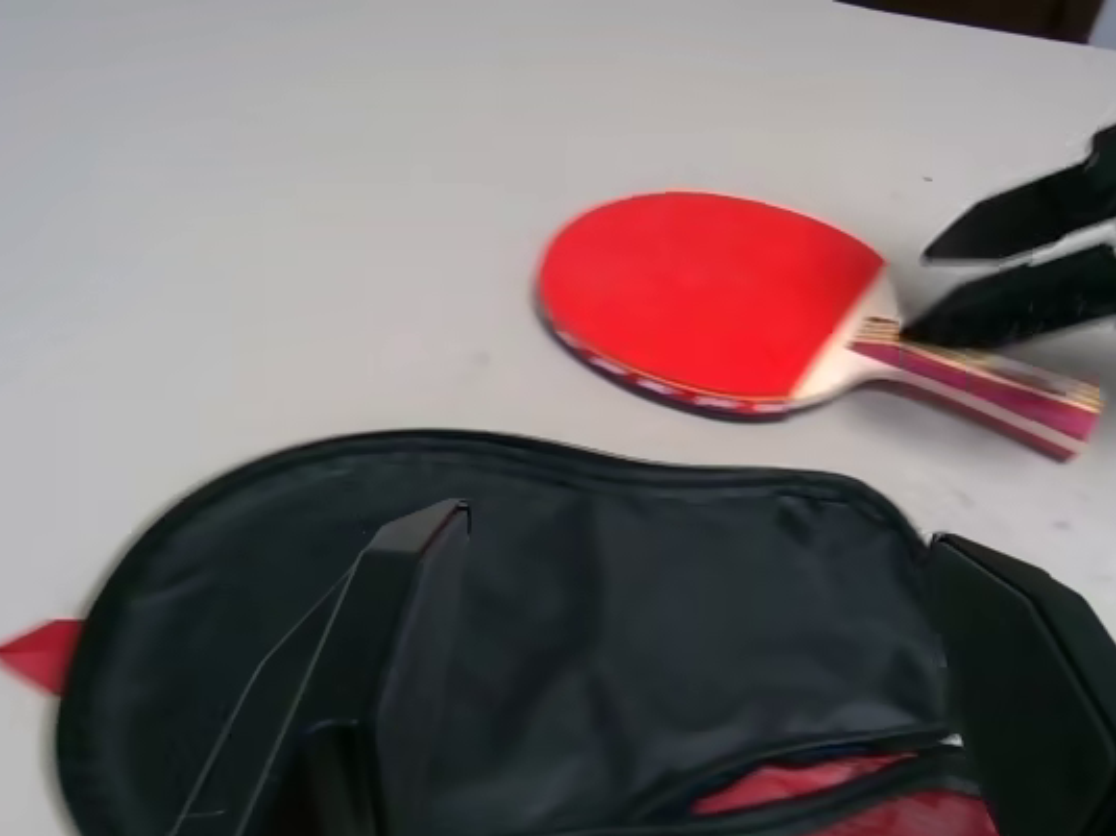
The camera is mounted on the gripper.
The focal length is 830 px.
- width of the wooden handle @ (1041,407)?
- 1.0 in
- longest dimension the wooden handle @ (1041,407)
- 3.8 in
